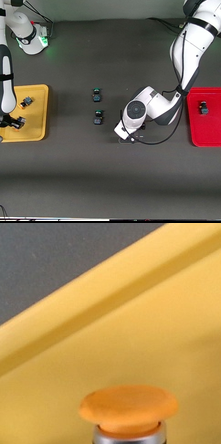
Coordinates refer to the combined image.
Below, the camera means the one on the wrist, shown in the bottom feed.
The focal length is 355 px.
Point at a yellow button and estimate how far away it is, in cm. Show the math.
Pixel: (127, 405)
Edge pixels: (79, 411), (177, 411)
Apparent span = 177 - 79 = 98 px
Physical span ≈ 4.0 cm
Depth = focal length * physical span / apparent span = 355 * 4.0 / 98 = 14.5 cm
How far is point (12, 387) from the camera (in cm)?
21.3
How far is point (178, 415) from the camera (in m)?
0.214
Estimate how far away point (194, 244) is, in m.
0.162
